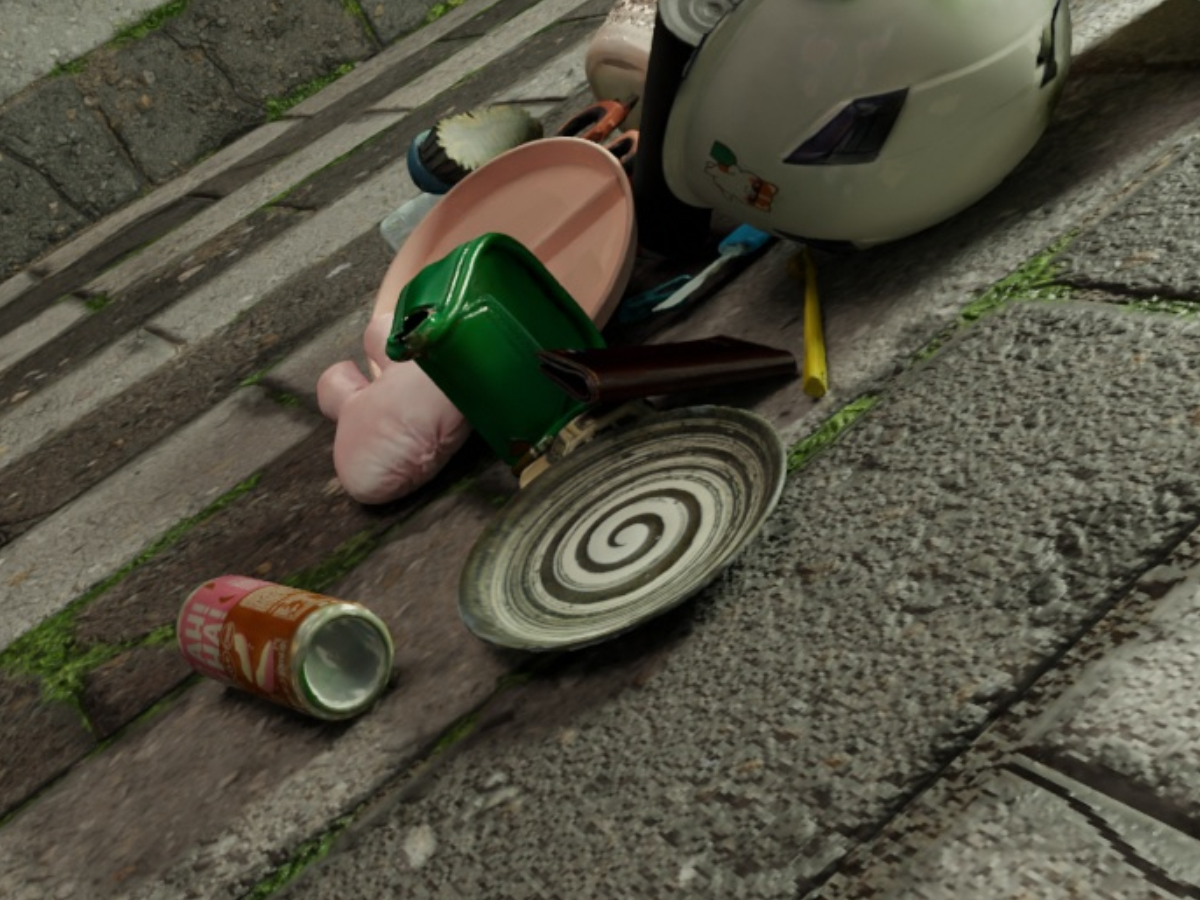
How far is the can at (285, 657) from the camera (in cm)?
83.5
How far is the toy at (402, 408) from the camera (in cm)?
104.4
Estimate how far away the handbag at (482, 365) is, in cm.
95.3
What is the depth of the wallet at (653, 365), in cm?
90.7
